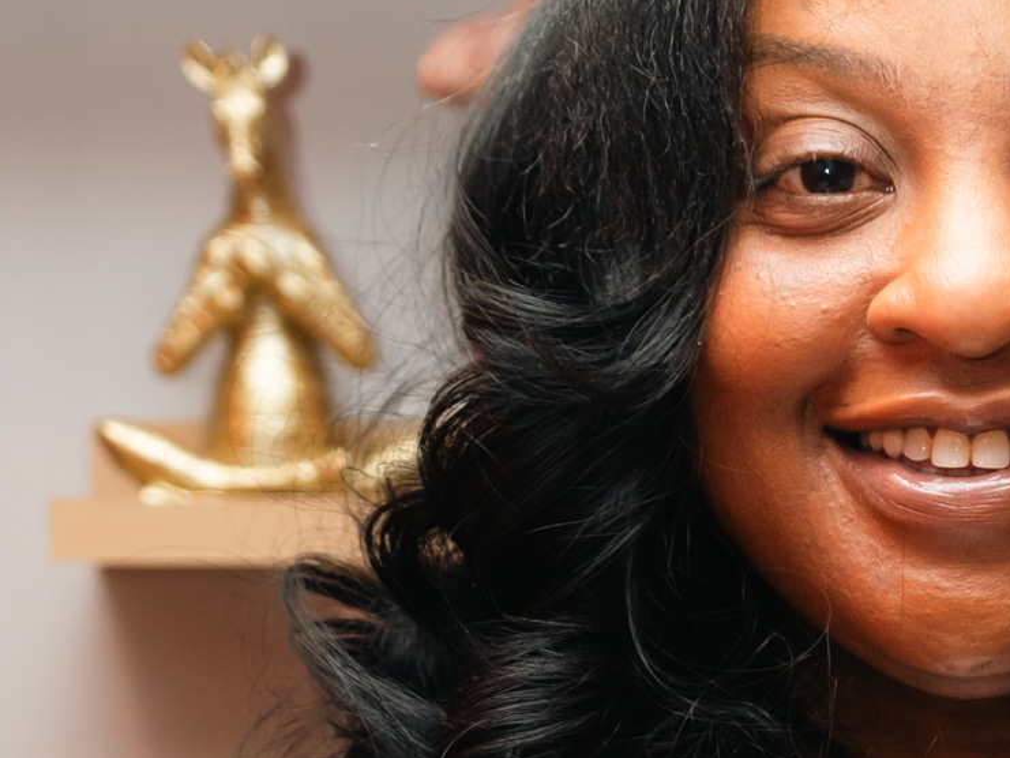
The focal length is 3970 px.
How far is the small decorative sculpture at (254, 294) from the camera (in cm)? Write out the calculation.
Endpoints: (274, 39), (210, 494)
Actual size ≈ 18.9 cm
Size in pixels = √((274 - 210)² + (494 - 39)²) = 459 px
Distance = focal length · actual size / size in pixels = 3970 · 18.9 / 459 = 163.5 cm
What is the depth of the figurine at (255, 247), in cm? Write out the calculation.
Endpoints: (228, 50), (246, 494)
Actual size ≈ 18.2 cm
Size in pixels = √((246 - 228)² + (494 - 50)²) = 444 px
Distance = focal length · actual size / size in pixels = 3970 · 18.2 / 444 = 162.7 cm
